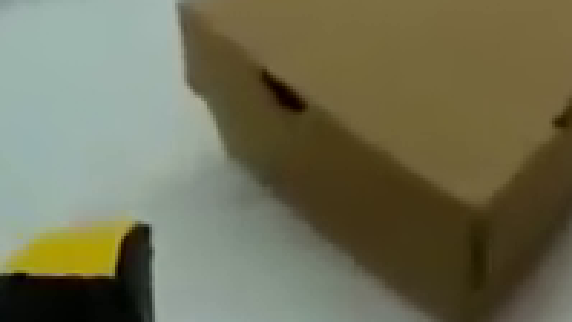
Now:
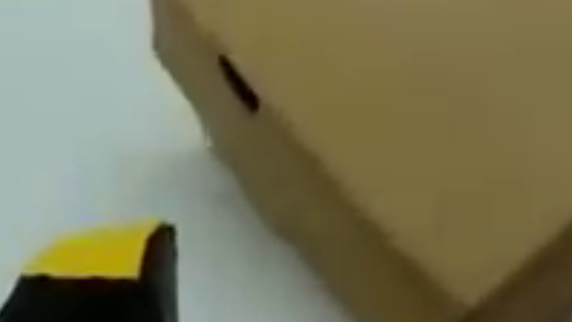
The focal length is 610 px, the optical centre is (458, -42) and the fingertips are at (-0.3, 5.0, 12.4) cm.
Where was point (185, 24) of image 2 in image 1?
[229, 57]
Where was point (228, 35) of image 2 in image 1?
[265, 56]
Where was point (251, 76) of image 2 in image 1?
[293, 83]
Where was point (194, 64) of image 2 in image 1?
[226, 88]
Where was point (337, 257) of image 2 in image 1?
[363, 220]
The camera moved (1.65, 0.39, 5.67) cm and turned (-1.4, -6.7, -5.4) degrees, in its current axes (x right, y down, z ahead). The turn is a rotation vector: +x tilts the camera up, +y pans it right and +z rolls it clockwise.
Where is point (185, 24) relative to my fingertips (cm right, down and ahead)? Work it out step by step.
Match in image 1: (229, 57)
Lens distortion: large, but it has little effect on this depth
Corrected for the turn = (229, 57) rotated by (1.4, 6.7, 5.4) degrees = (301, 21)
Shift in x = 301 - 185 = 116 px
Pixels from centre = 301 - 458 = -157 px
Depth = (focal length × move right - pixels from centre × move ahead) / shift = (610 × 1.65 - (-157) × 5.67) / 116 = (1006.5 - (-890.19)) / 116 = 1896.69 / 116 = 16.4 cm
Right of the camera ≈ -8.0 cm
Down from the camera ≈ 1.9 cm
Offset = (right, down, depth) - fingertips = (-8.0, 1.9, 16.4) - (-0.3, 5.0, 12.4) = (-7.7, -3.1, 4.0) cm
Between the fingers? no
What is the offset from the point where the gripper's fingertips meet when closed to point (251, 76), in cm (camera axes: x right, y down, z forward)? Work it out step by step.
Match in image 1: (293, 83)
Lens distortion: large, but it has little effect on this depth
Corrected for the turn = (293, 83) rotated by (1.4, 6.7, 5.4) degrees = (358, 52)
Shift in x = 358 - 251 = 107 px
Pixels from centre = 358 - 458 = -100 px
Depth = (focal length × move right - pixels from centre × move ahead) / shift = (610 × 1.65 - (-100) × 5.67) / 107 = (1006.5 - (-567)) / 107 = 1573.5 / 107 = 14.7 cm
Right of the camera ≈ -5.3 cm
Down from the camera ≈ 3.0 cm
Offset = (right, down, depth) - fingertips = (-5.3, 3.0, 14.7) - (-0.3, 5.0, 12.4) = (-5.0, -2.0, 2.3) cm
Between the fingers? no
